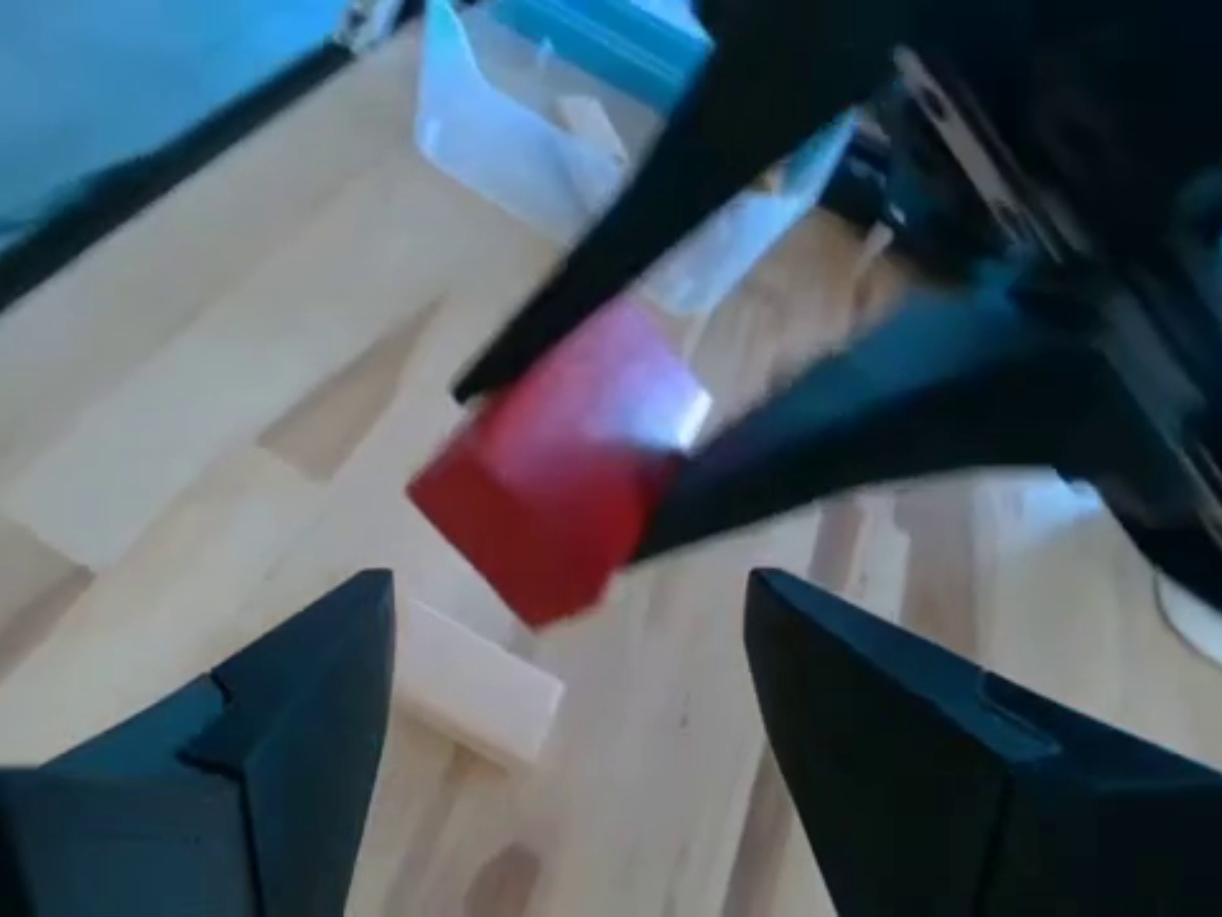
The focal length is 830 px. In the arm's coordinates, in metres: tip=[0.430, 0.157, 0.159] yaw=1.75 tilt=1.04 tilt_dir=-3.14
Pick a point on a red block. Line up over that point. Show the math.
Red block: at (540, 487)
Going straight down, the gripper lands at: (549, 644)
Error right in the picture ≈ -0.005 m
Error up in the picture ≈ 0.017 m
Picture right, in the arm's axes = (cos(yaw), sin(yaw)) = (cos(1.75), sin(1.75)) = (-0.178, 0.984)
Picture up, in the arm's axes = (-sin(yaw), cos(yaw)) = (-0.984, -0.178)
Move = error right × picture right + error up × picture up = -0.005 × (-0.178, 0.984) + 0.017 × (-0.984, -0.178) = (-0.016, -0.008) m
New position = tip + move = (0.430, 0.157) + (-0.016, -0.008) = (0.414, 0.149) m
Distance to move = √((-0.016)² + (-0.008)²) = 0.018 m
Lined up before moving (within 0.02 m)? 0.018 < 0.02, so yes
